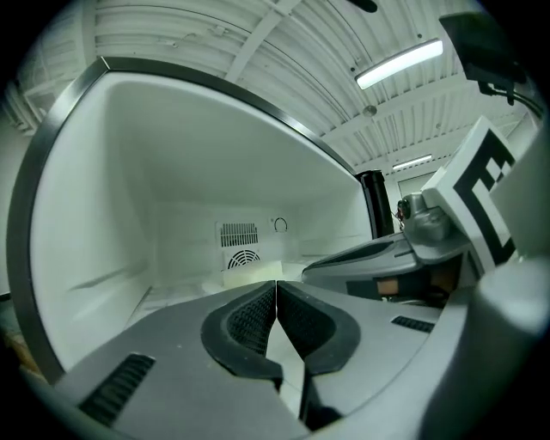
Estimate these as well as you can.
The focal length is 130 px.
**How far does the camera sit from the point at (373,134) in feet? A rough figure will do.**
9

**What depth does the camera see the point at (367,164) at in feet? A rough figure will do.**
14

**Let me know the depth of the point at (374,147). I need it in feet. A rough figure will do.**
11

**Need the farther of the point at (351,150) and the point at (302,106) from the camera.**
point at (351,150)

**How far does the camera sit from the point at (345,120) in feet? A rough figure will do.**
8

